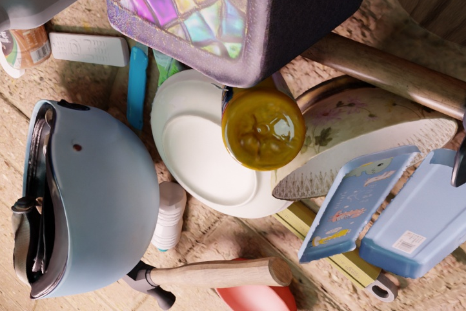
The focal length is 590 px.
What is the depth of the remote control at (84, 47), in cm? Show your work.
Edge pixels: (50, 46), (129, 52)
True span across the view ≈ 9.3 cm
Span in pixels = √((129 - 50)² + (52 - 46)²) = 79 px
Depth = focal length · true span / span in pixels = 590 · 9.3 / 79 = 69.5 cm
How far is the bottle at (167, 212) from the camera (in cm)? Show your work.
Edge pixels: (174, 182), (164, 251)
True span across the view ≈ 9.3 cm
Span in pixels = √((174 - 164)² + (251 - 182)²) = 70 px
Depth = focal length · true span / span in pixels = 590 · 9.3 / 70 = 78.4 cm
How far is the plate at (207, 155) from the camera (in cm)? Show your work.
Edge pixels: (170, 76), (257, 218)
True span across the view ≈ 17.1 cm
Span in pixels = √((257 - 170)² + (218 - 76)²) = 167 px
Depth = focal length · true span / span in pixels = 590 · 17.1 / 167 = 60.4 cm
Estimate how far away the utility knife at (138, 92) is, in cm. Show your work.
Edge pixels: (140, 43), (133, 127)
True span across the view ≈ 9.6 cm
Span in pixels = √((140 - 133)² + (127 - 43)²) = 84 px
Depth = focal length · true span / span in pixels = 590 · 9.6 / 84 = 67.4 cm
